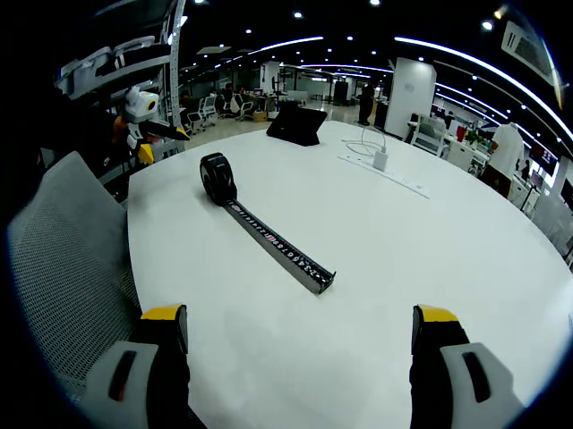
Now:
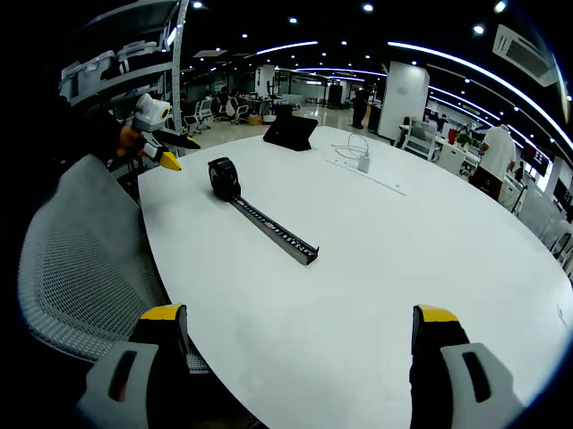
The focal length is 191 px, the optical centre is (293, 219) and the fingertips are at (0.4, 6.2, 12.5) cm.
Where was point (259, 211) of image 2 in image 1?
[256, 218]
